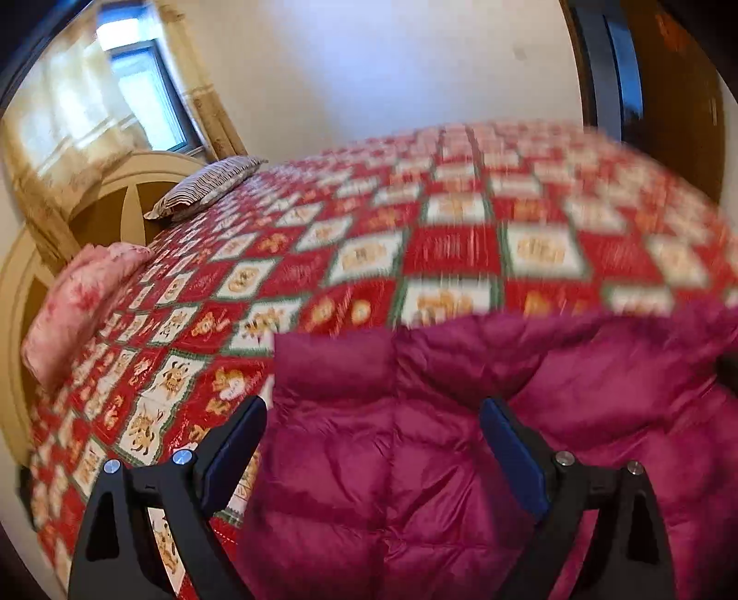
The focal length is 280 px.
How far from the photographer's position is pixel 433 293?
243 millimetres

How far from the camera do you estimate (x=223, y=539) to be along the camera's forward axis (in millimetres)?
129

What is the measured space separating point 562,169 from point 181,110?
78.55 inches

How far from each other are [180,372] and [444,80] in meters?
2.077

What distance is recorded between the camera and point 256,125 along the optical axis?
5.570 feet

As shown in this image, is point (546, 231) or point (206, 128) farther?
point (206, 128)

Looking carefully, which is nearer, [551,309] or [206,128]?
[551,309]

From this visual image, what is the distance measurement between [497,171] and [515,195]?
124mm

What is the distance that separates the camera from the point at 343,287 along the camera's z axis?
283 mm

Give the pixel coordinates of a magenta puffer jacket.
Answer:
(461, 438)

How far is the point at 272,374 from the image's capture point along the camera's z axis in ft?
0.754

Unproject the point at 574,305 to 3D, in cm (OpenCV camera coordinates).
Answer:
(16.7, -1.1, 19.1)

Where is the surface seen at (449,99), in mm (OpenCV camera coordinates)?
(518, -1469, 1439)

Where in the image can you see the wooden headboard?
[115, 194]

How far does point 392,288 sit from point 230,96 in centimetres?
223.2

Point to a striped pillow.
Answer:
[202, 189]

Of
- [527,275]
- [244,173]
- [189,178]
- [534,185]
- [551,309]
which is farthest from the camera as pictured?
[244,173]

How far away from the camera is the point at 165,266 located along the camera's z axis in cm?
59.4

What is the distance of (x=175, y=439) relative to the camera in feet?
0.664

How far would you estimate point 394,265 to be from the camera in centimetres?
28.5

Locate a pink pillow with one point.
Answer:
[78,300]
